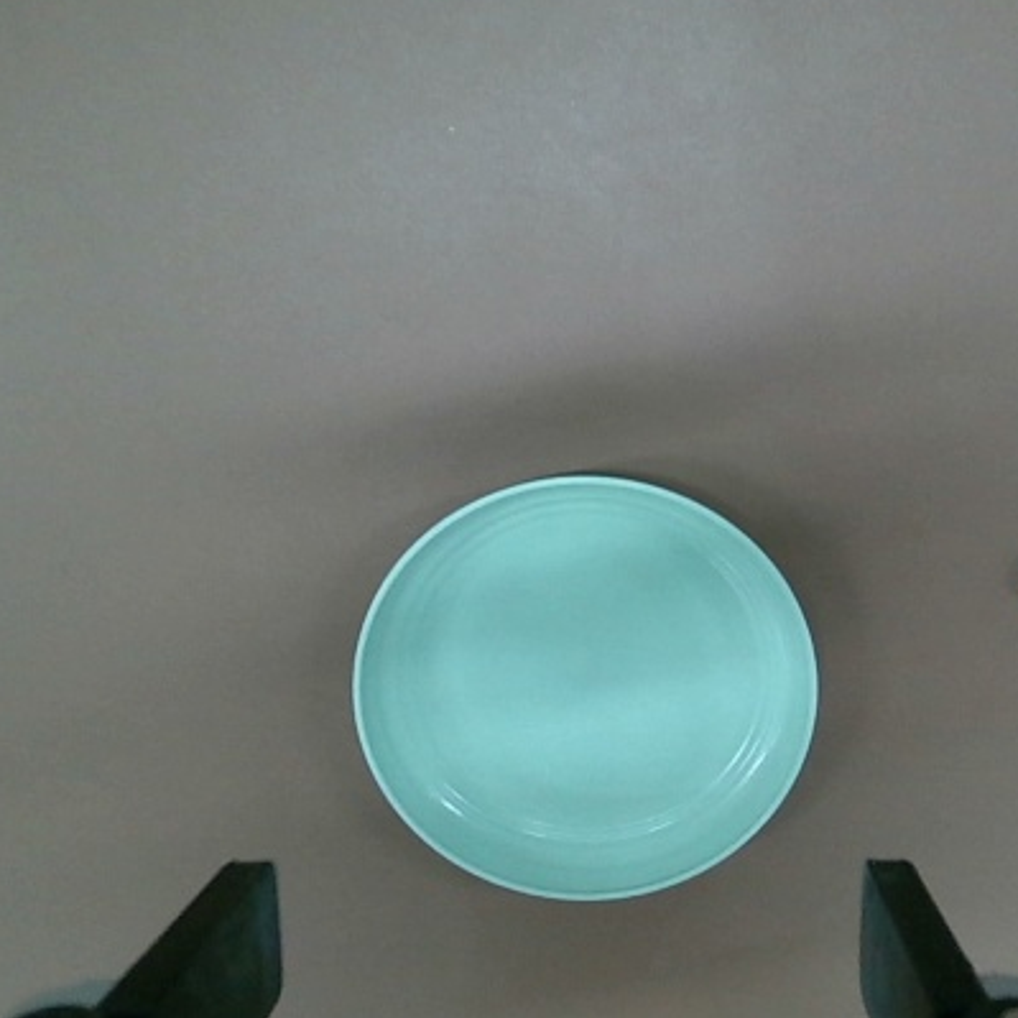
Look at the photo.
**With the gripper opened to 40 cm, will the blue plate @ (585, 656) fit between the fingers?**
Yes

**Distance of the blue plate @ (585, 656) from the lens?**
Depth: 17.3 in.

